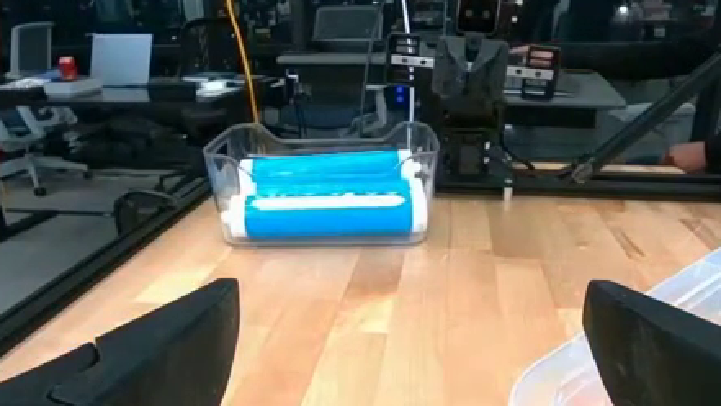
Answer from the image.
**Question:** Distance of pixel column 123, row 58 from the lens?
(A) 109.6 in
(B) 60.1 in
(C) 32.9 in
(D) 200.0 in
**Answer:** (A)

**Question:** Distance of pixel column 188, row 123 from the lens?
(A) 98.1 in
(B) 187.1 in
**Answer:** (A)

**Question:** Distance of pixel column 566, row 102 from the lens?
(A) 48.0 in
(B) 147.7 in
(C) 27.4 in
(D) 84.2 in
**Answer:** (A)

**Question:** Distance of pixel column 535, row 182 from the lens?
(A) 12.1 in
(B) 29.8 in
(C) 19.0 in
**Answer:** (B)

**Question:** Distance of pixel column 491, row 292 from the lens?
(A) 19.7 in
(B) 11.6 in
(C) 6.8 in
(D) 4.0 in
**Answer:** (A)

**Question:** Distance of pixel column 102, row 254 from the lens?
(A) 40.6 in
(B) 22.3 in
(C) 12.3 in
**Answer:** (B)

